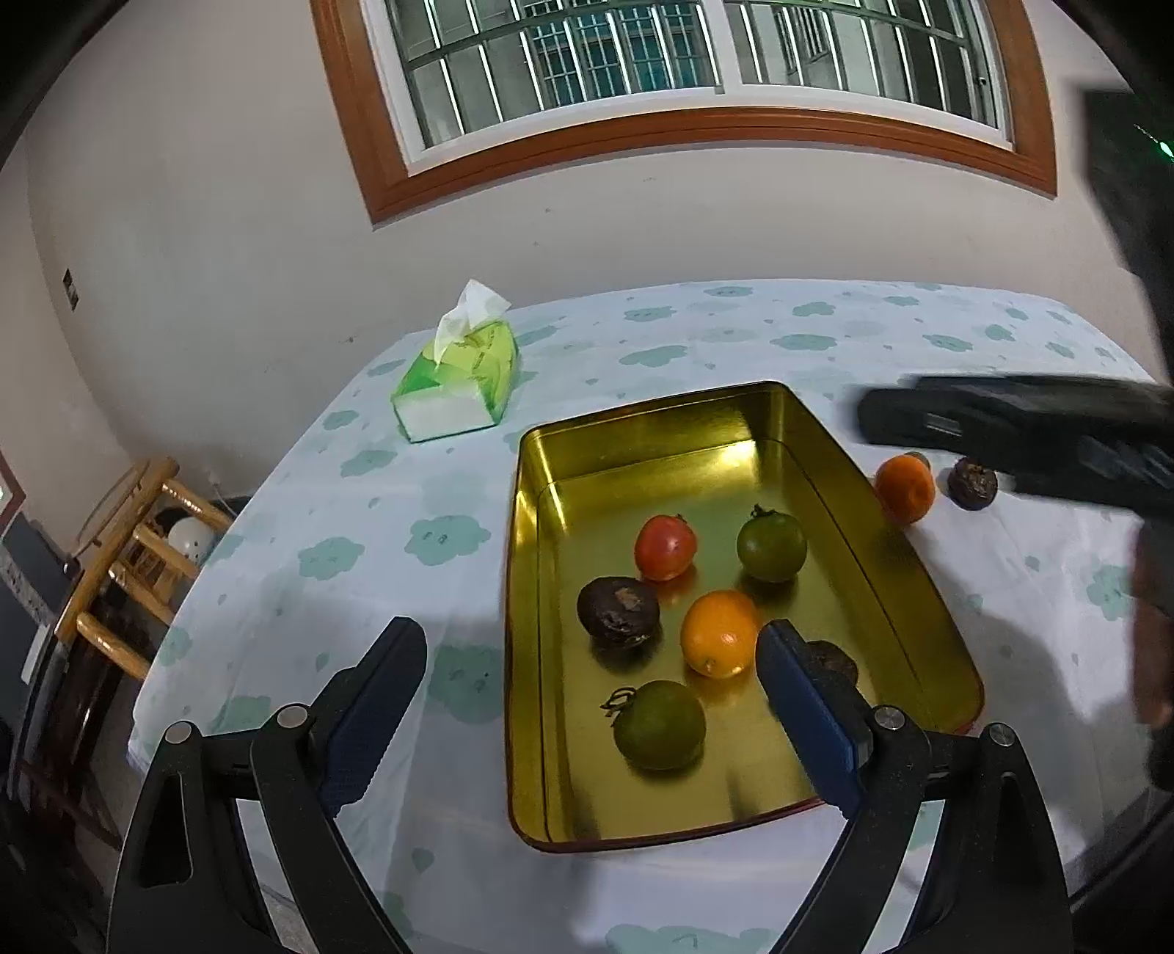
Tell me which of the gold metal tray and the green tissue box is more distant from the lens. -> The green tissue box.
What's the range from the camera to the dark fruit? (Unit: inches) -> About 8.1 in.
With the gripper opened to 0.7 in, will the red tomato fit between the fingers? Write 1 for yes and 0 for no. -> 0
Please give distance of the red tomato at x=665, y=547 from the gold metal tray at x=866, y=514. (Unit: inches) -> About 4.2 in.
